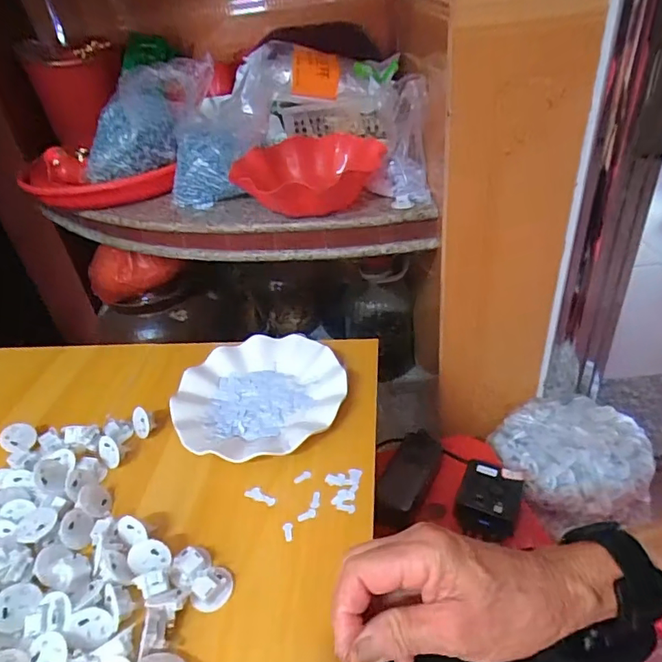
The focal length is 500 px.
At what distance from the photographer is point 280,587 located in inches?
15.43

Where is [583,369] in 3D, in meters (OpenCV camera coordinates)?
(0.438, 0.067, 0.875)

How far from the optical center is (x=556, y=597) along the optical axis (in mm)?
264

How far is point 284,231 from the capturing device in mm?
740

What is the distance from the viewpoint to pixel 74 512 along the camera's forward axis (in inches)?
17.34

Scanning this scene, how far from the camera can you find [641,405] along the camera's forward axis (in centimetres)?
108.9

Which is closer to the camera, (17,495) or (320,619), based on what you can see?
(320,619)

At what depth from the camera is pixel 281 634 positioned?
0.37 metres

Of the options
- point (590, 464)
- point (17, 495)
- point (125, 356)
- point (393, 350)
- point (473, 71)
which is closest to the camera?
point (17, 495)

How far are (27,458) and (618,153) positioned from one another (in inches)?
30.37

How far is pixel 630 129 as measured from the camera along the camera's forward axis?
2.043 ft

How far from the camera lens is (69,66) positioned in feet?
3.35

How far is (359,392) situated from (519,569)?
292 mm

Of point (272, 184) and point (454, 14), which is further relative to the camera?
point (272, 184)

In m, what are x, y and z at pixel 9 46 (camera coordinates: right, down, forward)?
(-0.650, -0.575, 1.022)

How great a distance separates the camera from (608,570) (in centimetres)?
27.7

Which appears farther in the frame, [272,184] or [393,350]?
[393,350]

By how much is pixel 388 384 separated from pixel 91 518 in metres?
0.85

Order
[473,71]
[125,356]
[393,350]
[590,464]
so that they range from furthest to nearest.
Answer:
1. [393,350]
2. [590,464]
3. [125,356]
4. [473,71]

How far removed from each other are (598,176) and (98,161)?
0.75 metres

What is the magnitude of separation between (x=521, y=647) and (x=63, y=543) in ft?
1.17

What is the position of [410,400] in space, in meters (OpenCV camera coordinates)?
(0.186, 0.162, 1.177)

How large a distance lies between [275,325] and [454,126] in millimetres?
826
